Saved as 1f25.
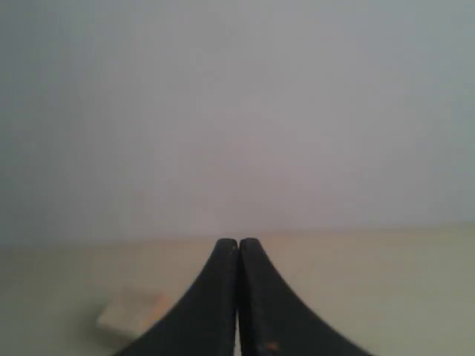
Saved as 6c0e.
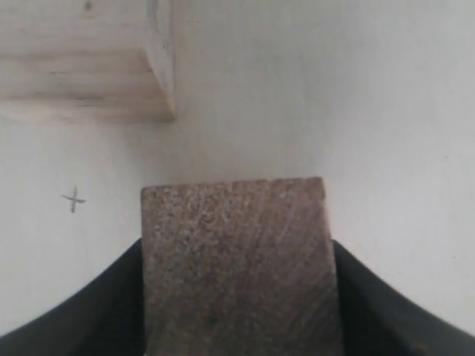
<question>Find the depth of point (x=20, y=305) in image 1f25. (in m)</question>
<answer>0.619</answer>
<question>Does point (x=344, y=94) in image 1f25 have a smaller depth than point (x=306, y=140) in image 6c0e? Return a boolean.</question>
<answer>false</answer>
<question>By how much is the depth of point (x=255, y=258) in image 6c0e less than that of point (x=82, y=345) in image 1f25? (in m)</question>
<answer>0.431</answer>
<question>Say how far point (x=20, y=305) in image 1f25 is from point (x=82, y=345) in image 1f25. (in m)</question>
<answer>0.176</answer>
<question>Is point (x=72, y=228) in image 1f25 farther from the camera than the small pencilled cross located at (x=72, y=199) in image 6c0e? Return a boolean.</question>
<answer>true</answer>
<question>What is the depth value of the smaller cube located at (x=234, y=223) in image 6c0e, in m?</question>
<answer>0.090</answer>
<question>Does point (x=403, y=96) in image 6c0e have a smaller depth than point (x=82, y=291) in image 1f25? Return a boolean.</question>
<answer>true</answer>
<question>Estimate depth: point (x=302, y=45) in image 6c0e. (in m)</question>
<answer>0.152</answer>
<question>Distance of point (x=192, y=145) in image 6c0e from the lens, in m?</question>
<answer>0.146</answer>
